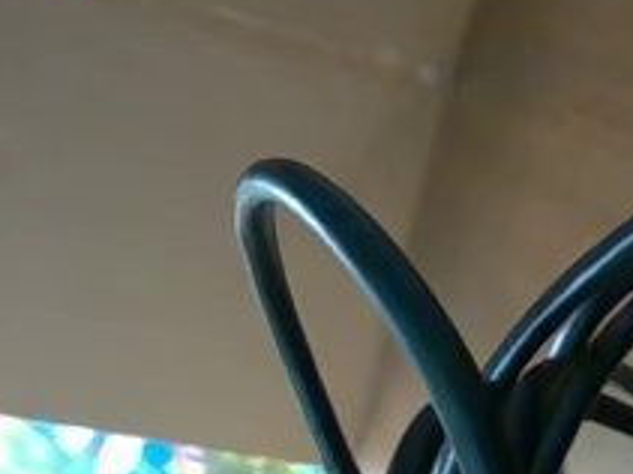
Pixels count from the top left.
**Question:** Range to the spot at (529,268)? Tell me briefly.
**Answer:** The spot at (529,268) sits about 23.1 inches away.

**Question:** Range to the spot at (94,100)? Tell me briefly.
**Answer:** The spot at (94,100) sits about 35.9 inches away.

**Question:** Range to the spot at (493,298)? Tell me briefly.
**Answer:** The spot at (493,298) sits about 25.4 inches away.

